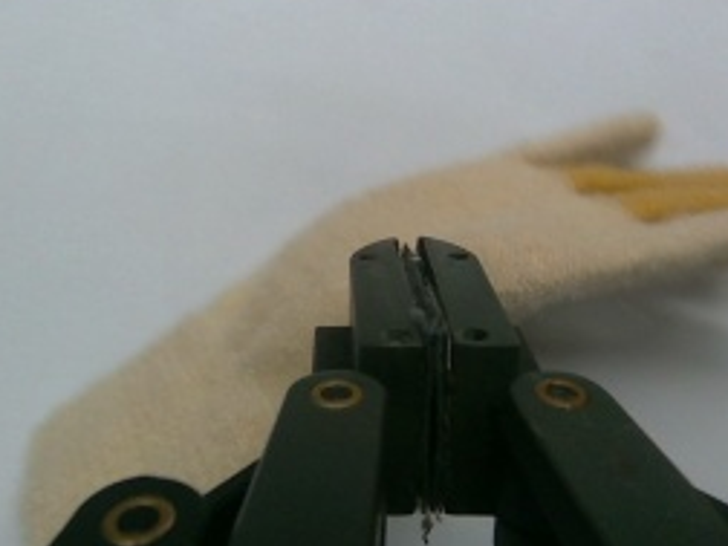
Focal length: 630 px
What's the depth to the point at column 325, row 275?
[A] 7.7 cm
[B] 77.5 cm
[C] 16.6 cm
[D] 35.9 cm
[C] 16.6 cm
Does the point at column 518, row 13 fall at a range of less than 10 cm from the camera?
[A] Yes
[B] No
[B] No
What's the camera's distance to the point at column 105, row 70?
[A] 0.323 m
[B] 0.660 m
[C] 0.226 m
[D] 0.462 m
[C] 0.226 m
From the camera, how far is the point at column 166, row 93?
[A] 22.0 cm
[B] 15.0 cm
[A] 22.0 cm
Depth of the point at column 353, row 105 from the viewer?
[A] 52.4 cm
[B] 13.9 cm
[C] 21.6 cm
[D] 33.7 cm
[C] 21.6 cm
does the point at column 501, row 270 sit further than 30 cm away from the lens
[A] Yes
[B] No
[B] No
